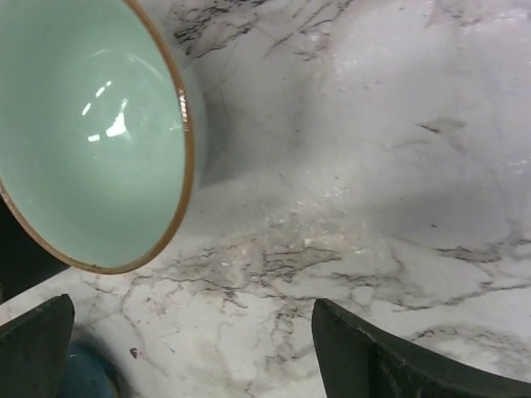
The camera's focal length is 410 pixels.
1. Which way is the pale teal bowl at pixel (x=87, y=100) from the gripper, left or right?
Left.
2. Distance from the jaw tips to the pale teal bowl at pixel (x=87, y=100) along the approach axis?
12 cm.
